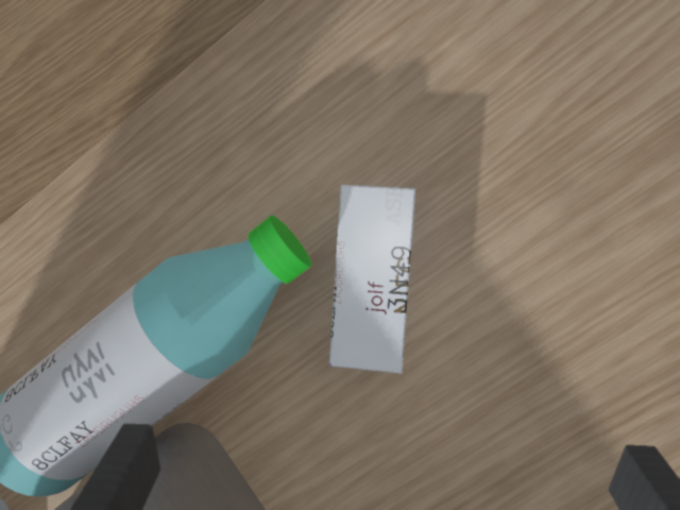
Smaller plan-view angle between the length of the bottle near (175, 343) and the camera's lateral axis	38 deg
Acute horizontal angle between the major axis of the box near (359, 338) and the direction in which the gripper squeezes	88 deg
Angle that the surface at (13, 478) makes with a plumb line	69 deg
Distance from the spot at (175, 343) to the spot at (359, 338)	81mm
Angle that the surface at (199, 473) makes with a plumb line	0 deg
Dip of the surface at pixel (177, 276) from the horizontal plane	43 deg
